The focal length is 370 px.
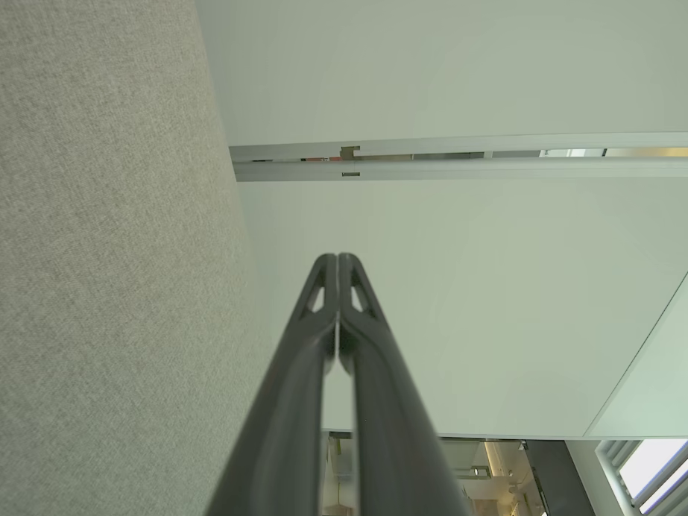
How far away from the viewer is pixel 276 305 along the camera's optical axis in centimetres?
89.9

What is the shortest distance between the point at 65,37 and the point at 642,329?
3.749 feet

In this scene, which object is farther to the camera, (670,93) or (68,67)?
(670,93)

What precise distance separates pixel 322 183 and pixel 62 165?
1.860 ft

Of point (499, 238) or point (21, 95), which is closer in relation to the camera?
point (21, 95)

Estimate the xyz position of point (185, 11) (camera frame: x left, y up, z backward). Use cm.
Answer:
(13.0, 20.3, -28.0)

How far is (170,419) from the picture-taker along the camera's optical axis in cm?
25.3

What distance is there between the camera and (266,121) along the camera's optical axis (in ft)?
2.103

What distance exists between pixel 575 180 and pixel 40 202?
788 mm

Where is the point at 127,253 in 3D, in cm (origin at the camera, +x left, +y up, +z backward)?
(12.8, 0.3, -20.8)

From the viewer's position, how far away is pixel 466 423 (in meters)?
1.118

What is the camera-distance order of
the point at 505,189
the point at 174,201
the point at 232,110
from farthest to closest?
the point at 505,189 → the point at 232,110 → the point at 174,201

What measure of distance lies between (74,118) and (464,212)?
672 millimetres

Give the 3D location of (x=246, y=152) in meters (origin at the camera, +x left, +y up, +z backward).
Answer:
(0.186, 0.203, -0.680)

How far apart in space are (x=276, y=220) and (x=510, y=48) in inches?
20.37

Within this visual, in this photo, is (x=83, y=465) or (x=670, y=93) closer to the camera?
(x=83, y=465)

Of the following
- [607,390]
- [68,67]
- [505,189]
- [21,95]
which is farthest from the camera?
[607,390]

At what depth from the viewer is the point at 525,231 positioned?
2.438 feet

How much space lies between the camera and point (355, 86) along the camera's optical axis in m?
0.599

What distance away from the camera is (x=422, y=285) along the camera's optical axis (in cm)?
83.0

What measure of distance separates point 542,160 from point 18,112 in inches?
29.32

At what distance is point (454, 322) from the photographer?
34.88 inches

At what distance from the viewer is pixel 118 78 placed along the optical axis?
198mm
